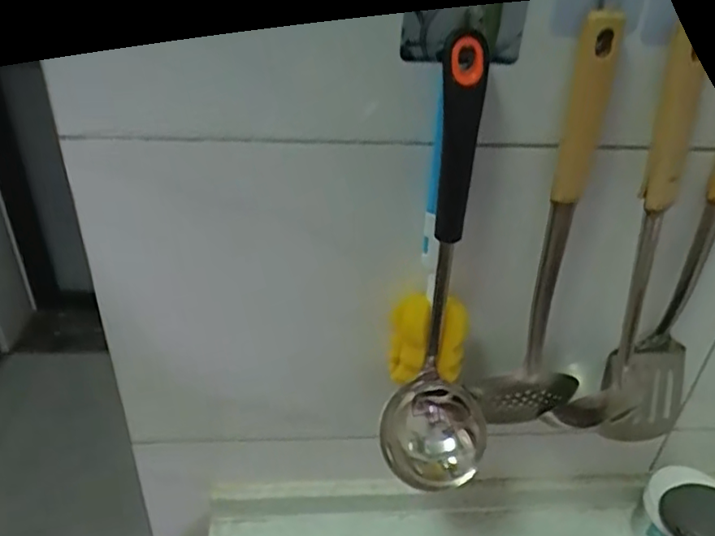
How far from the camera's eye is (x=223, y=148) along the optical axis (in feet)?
1.42

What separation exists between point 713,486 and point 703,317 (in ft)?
0.61

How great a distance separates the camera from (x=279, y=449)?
600mm

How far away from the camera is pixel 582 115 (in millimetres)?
400

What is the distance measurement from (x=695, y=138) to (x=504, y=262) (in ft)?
0.52

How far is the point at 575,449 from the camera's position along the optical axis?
0.64 m

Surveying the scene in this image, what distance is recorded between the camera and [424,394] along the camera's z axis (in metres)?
0.50

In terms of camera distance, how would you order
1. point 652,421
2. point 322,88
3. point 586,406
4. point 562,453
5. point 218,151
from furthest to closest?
point 562,453
point 652,421
point 586,406
point 218,151
point 322,88

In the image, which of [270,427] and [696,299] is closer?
[696,299]

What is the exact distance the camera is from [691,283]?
50.1cm

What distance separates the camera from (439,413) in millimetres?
497

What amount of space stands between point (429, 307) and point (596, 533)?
1.170 ft

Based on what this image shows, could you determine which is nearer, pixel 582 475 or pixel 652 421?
pixel 652 421

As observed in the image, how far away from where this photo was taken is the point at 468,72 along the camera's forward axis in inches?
14.84

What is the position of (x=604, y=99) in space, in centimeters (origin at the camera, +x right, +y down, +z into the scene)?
(15.7, -10.7, 39.9)

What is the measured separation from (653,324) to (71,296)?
1651mm

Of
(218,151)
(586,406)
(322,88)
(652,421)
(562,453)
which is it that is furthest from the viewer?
(562,453)

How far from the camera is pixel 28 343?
6.629ft

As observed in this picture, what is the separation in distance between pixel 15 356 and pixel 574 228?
1.81m

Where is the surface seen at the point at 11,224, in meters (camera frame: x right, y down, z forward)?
(-0.907, -0.114, 1.649)

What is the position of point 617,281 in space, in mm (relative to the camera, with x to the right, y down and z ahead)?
(215, 11, 518)

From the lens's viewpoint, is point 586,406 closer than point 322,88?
No

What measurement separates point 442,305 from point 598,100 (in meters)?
0.18
